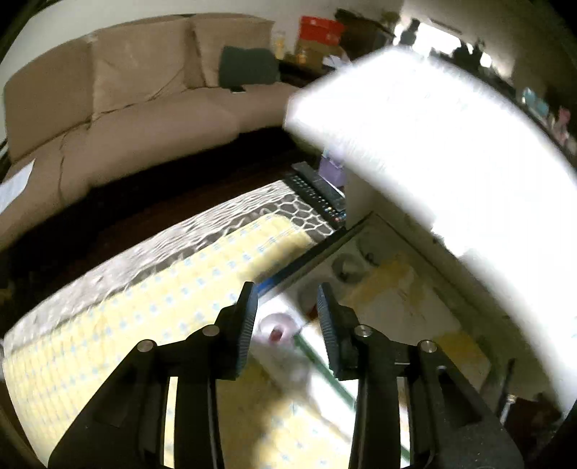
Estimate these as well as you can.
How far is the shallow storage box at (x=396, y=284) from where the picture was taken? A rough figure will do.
25 centimetres.
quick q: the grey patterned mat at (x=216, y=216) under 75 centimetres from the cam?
Yes.
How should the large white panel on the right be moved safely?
Grip its edge and move it slowly.
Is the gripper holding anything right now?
No, it doesn't appear to be holding anything.
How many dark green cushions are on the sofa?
There is one dark green cushion on the sofa.
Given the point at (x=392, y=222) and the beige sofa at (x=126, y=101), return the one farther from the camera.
The beige sofa at (x=126, y=101).
